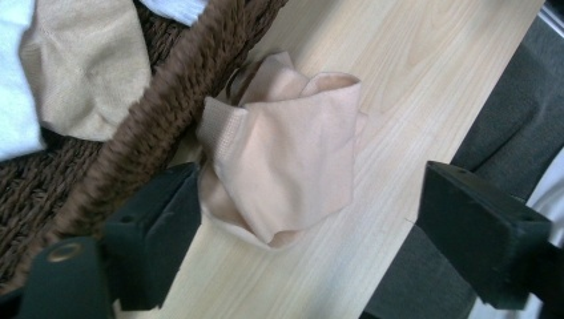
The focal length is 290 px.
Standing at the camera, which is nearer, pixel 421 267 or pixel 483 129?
pixel 421 267

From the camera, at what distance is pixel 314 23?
200mm

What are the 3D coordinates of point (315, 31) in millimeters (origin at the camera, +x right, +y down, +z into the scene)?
(25, -89, 200)

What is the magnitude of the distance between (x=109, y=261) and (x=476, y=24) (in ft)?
0.927

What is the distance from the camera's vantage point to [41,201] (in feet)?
0.531

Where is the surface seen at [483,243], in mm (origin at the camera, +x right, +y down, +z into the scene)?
(50, 21, 70)

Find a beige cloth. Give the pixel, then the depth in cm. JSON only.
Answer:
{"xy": [85, 60], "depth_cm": 15.9}

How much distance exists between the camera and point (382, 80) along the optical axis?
0.209m

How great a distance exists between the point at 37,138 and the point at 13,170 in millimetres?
30

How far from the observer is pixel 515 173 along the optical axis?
0.306 meters

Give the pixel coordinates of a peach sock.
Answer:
[286,153]

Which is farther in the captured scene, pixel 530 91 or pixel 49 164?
pixel 530 91

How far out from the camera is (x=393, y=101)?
0.689ft

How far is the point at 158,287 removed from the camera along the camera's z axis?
66 millimetres

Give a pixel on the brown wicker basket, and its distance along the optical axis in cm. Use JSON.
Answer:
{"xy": [165, 113], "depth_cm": 8.5}

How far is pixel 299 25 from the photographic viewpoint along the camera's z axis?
0.649ft

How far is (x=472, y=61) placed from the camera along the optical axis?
8.81 inches

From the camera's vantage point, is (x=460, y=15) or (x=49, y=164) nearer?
(x=49, y=164)

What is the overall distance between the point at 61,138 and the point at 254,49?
12.8 centimetres

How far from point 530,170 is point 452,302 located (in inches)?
6.35
